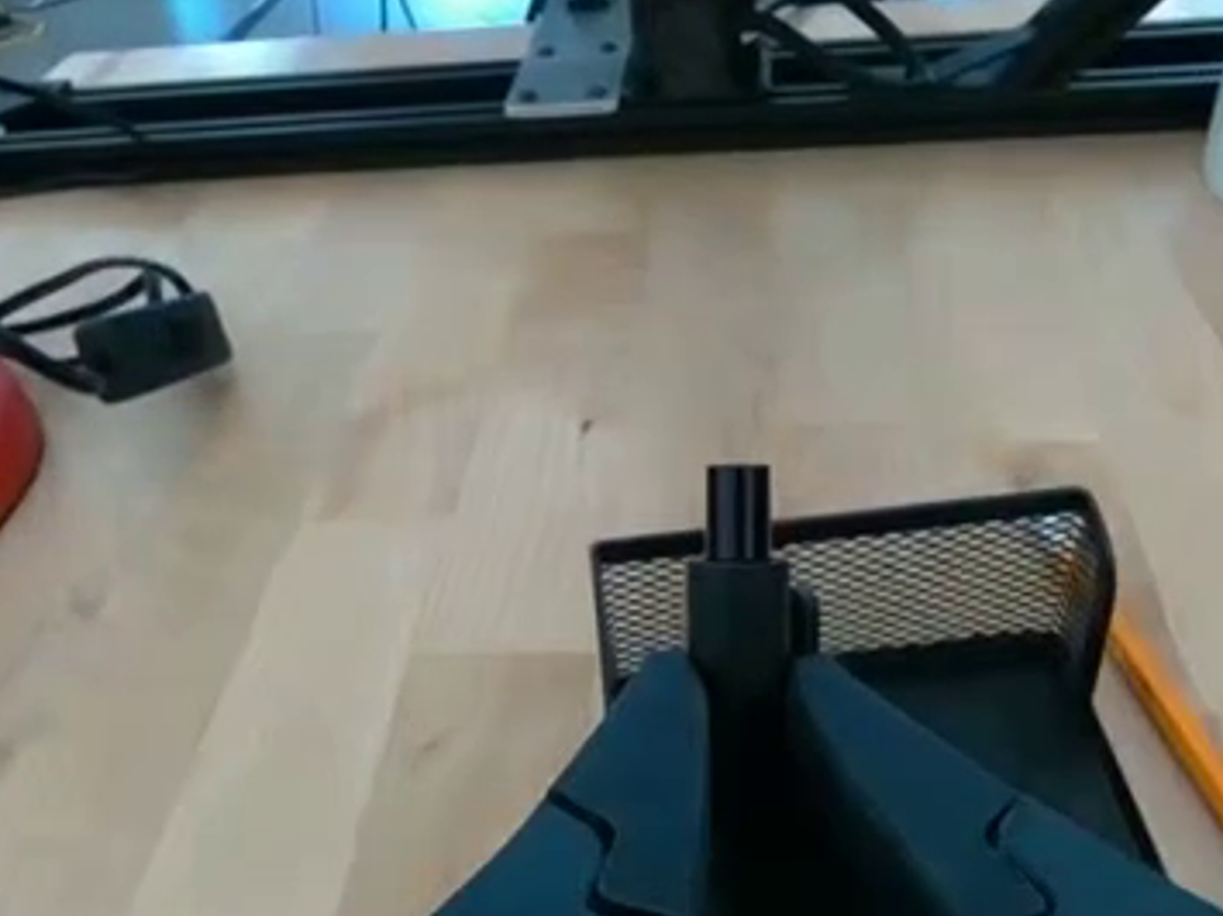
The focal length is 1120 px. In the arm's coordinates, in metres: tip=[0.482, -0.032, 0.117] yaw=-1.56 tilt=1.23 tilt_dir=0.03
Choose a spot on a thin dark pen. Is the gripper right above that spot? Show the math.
Thin dark pen: at (732, 518)
Going straight down, the gripper lands at: (743, 695)
Gap right in the picture ≈ 0.000 m
Gap up in the picture ≈ 0.009 m
Picture right, in the arm's axes = (cos(yaw), sin(yaw)) = (cos(-1.56), sin(-1.56)) = (0.011, -1.000)
Picture up, in the arm's axes = (-sin(yaw), cos(yaw)) = (1.000, 0.011)
Move = gap right × picture right + gap up × picture up = 0.000 × (0.011, -1.000) + 0.009 × (1.000, 0.011) = (0.009, 0.000) m
Target = tip + move = (0.482, -0.032) + (0.009, 0.000) = (0.491, -0.032) m
Length of the move = √(0.009² + 0.000²) = 0.009 m
Lined up (within 0.02 m)? 0.009 < 0.02, so yes
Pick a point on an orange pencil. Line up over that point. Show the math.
Orange pencil: at (1186, 742)
Going straight down, the gripper lands at: (743, 695)
Gap right in the picture ≈ 0.101 m
Gap up in the picture ≈ 0.078 m (measured in the arm's xy plane; from this camera angle, the point appears below the landing spot)
Picture right, in the arm's axes = (cos(yaw), sin(yaw)) = (cos(-1.56), sin(-1.56)) = (0.011, -1.000)
Picture up, in the arm's axes = (-sin(yaw), cos(yaw)) = (1.000, 0.011)
Move = gap right × picture right + gap up × picture up = 0.101 × (0.011, -1.000) + 0.078 × (1.000, 0.011) = (0.079, -0.100) m
Target = tip + move = (0.482, -0.032) + (0.079, -0.100) = (0.561, -0.132) m
Length of the move = √(0.079² + (-0.100)²) = 0.127 m
Already lined up (within 0.02 m)? 0.127 ≥ 0.02, so no
